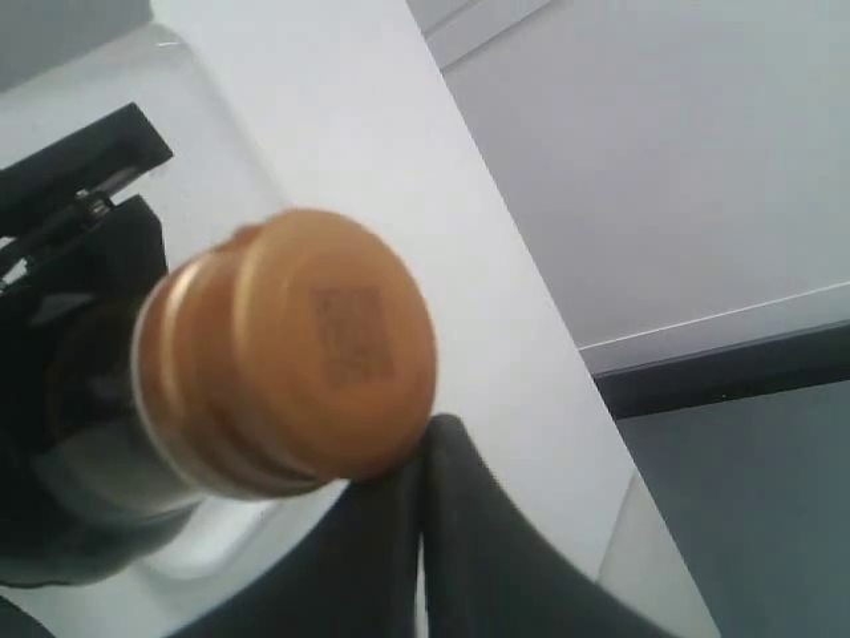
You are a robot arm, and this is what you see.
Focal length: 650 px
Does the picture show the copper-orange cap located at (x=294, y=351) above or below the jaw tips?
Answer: The copper-orange cap located at (x=294, y=351) appears above the jaw tips in the picture.
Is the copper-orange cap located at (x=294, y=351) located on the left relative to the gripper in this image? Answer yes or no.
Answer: yes
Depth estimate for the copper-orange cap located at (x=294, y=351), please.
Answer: 0.085 m or so.
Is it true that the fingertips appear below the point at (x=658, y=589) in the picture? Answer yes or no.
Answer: No.
